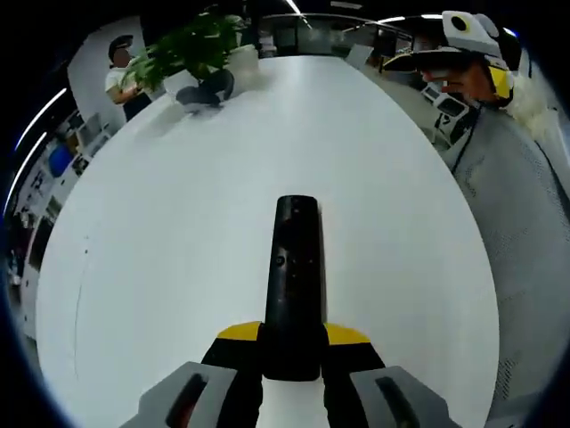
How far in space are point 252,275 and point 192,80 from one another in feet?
1.760

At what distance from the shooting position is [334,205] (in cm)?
18.5

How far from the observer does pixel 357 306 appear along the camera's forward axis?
5.26 inches

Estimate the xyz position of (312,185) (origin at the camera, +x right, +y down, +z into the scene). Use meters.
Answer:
(0.020, -0.047, 0.201)

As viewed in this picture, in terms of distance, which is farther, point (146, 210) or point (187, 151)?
point (187, 151)

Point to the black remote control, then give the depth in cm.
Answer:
[294,277], 11.9 cm

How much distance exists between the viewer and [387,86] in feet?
7.747

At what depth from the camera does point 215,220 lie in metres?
0.183

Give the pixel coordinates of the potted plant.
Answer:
[191, 53]

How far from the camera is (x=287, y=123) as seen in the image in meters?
0.281

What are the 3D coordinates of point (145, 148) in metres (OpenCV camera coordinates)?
(-0.340, -0.183, 0.303)

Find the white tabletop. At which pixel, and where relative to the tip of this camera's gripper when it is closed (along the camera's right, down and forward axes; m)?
[160,232], offset (-0.152, -0.046, 0.055)

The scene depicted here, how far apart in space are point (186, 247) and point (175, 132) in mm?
313

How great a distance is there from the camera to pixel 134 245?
17.2 centimetres

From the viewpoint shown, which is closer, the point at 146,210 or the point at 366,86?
the point at 146,210

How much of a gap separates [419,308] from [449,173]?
224 mm

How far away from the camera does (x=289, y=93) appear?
375mm

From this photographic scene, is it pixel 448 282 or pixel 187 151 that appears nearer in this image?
pixel 448 282

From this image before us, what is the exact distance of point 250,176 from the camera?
21.4 centimetres

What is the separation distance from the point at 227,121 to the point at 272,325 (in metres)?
0.352
